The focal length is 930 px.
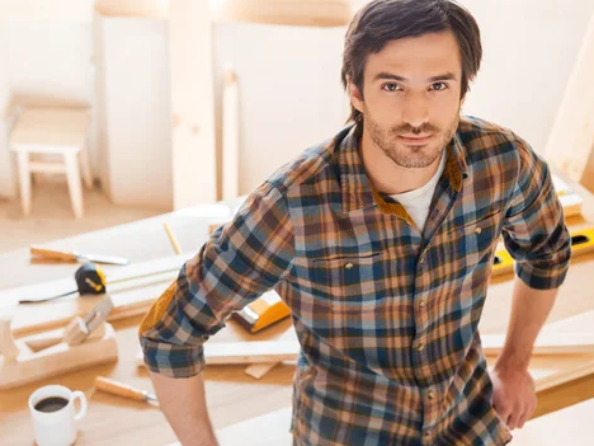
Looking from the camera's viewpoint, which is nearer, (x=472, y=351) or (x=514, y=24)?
(x=472, y=351)

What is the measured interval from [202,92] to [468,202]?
2.16 meters

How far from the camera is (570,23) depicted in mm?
3529

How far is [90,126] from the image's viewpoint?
392cm

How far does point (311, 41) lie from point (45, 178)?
1.36 m

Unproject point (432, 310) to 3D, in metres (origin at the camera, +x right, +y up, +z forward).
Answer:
(0.23, -0.15, 1.57)

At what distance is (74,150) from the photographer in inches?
143

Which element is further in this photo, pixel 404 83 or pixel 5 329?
pixel 5 329

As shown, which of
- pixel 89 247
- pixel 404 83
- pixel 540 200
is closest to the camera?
pixel 404 83

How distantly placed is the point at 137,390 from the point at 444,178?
0.79 m

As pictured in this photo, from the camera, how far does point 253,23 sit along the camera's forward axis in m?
3.65

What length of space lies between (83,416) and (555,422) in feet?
5.40

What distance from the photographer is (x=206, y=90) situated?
3573mm

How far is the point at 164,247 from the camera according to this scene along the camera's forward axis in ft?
7.82

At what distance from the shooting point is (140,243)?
7.85 feet

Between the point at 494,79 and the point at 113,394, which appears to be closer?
the point at 113,394

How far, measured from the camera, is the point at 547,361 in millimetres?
2049

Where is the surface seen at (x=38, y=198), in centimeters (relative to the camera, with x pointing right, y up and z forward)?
(-112, 10, 401)

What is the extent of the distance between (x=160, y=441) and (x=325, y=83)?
222cm

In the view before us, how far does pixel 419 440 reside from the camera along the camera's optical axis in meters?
1.64

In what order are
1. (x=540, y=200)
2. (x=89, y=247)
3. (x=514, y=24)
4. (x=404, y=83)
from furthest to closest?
(x=514, y=24) → (x=89, y=247) → (x=540, y=200) → (x=404, y=83)

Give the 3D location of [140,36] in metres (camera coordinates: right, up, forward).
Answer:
(-0.61, 0.73, 3.62)

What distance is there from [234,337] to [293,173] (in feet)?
2.29
